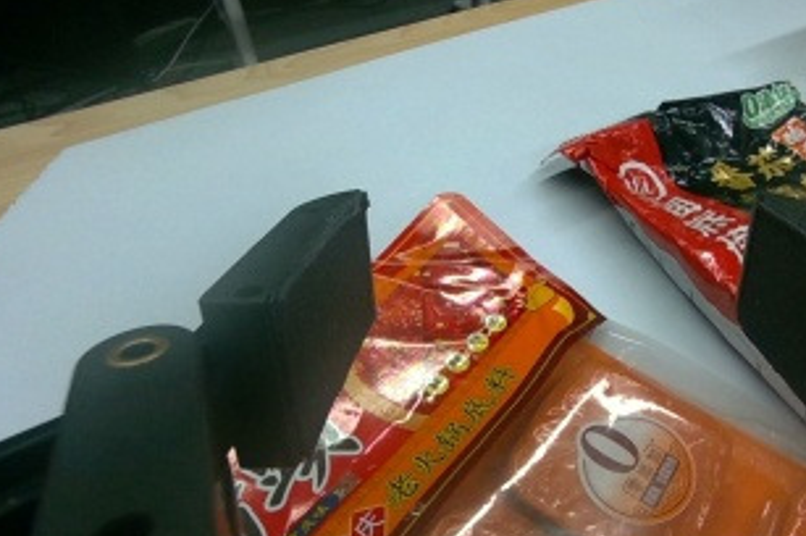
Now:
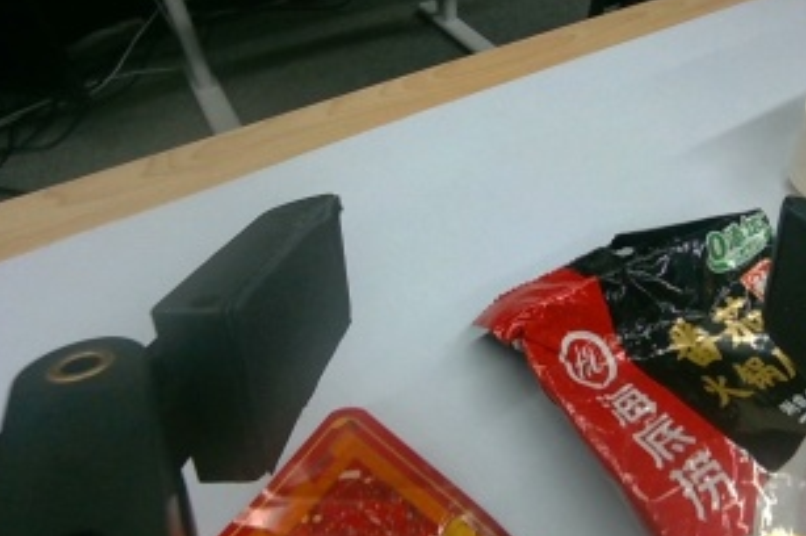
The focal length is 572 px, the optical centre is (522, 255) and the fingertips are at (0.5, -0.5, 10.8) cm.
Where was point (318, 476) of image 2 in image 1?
[426, 244]
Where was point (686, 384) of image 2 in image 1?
[726, 197]
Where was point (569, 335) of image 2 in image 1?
[625, 164]
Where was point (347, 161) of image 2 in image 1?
[399, 69]
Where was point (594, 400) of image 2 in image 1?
[649, 204]
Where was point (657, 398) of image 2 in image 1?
[702, 203]
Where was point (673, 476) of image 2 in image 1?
[718, 239]
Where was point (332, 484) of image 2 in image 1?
[437, 251]
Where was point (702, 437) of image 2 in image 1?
[741, 218]
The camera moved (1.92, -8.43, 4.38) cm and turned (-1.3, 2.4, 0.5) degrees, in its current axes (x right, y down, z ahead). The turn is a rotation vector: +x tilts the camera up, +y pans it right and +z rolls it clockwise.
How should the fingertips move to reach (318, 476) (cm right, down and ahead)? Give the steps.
Match in image 1: (426, 244)
Lens distortion: small
Corrected for the turn = (426, 244) rotated by (1.3, -2.4, -0.5) degrees = (401, 232)
Disparity in y = 232 - 476 = -244 px
Pixels from centre = 232 - 255 = -23 px
Depth = (focal length * move down - pixels from centre * move ahead) / disparity = (572 * (-8.43) - (-23) * 4.38) / (-244) = (-4821.96 - (-100.74)) / (-244) = -4721.22 / (-244) = 19.3 cm
Right of the camera = (x - centre x) * depth / focal length = (318 - 522) * 19.3 / 572 = -6.9 cm
Down from the camera = (y - centre y) * depth / focal length = (476 - 255) * 19.3 / 572 = 7.5 cm
Offset = (right, down, depth) - fingertips = (-6.9, 7.5, 19.3) - (0.5, -0.5, 10.8) = (-7.4, 8.0, 8.5) cm
Between the fingers? no
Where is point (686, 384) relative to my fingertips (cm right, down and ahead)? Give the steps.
Match in image 1: (726, 197)
Lens distortion: small
Corrected for the turn = (726, 197) rotated by (1.3, -2.4, -0.5) degrees = (699, 183)
Disparity in y = 183 - 384 = -201 px
Pixels from centre = 183 - 255 = -72 px
Depth = (focal length * move down - pixels from centre * move ahead) / disparity = (572 * (-8.43) - (-72) * 4.38) / (-201) = (-4821.96 - (-315.36)) / (-201) = -4506.6 / (-201) = 22.4 cm
Right of the camera = (x - centre x) * depth / focal length = (686 - 522) * 22.4 / 572 = 6.4 cm
Down from the camera = (y - centre y) * depth / focal length = (384 - 255) * 22.4 / 572 = 5.1 cm
Offset = (right, down, depth) - fingertips = (6.4, 5.1, 22.4) - (0.5, -0.5, 10.8) = (5.9, 5.6, 11.6) cm
Between the fingers? no
